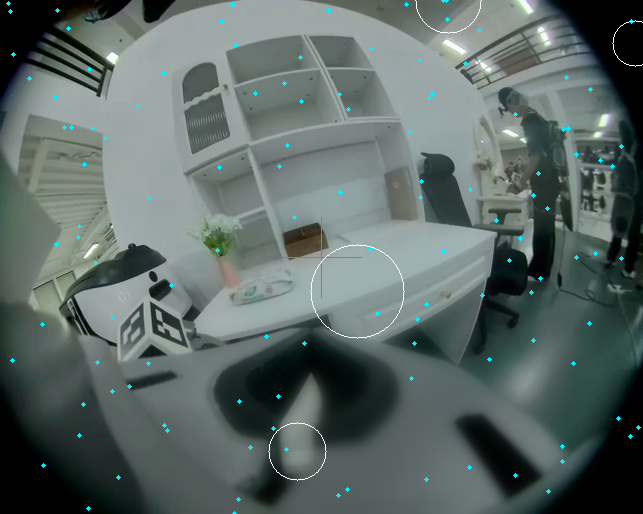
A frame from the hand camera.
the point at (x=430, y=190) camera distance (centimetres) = 73
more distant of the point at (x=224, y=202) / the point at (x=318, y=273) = point at (x=224, y=202)
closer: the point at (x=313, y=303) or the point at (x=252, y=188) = point at (x=313, y=303)
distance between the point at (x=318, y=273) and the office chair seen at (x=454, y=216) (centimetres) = 99
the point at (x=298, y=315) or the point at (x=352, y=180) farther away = point at (x=352, y=180)
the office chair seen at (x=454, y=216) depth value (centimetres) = 77
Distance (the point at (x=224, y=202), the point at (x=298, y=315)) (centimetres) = 74
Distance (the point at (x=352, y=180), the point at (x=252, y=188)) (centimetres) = 54
